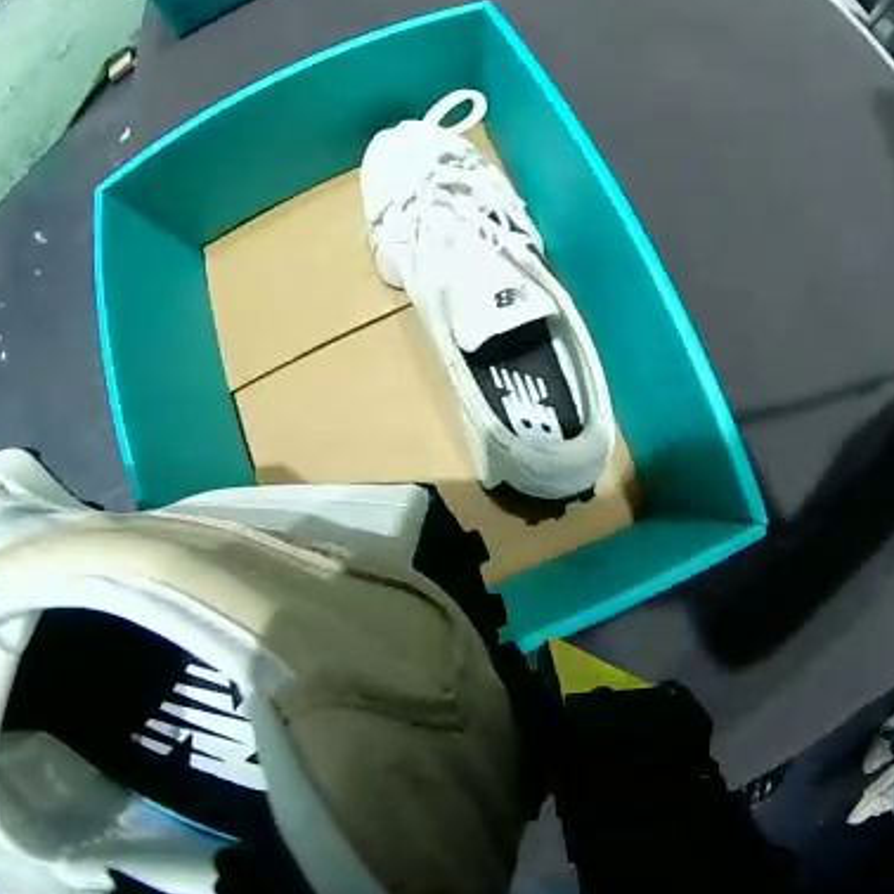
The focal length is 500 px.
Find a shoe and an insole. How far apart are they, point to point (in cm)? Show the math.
Shoe: pixel (457, 242), depth ~ 26.2 cm
Insole: pixel (521, 377), depth ~ 31.0 cm
Offset across the image ~ 7.9 cm
Depth offset = 31.0 - 26.2 = 4.8 cm
Total distance = sqrt(offset across the image**2 + depth offset**2) = sqrt(7.9**2 + 4.8**2) = 9.2 cm
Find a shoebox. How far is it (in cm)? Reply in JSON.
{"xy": [263, 360], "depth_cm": 34.6}
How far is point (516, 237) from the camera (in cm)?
26.9
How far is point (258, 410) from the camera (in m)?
0.34
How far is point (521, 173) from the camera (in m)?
0.33
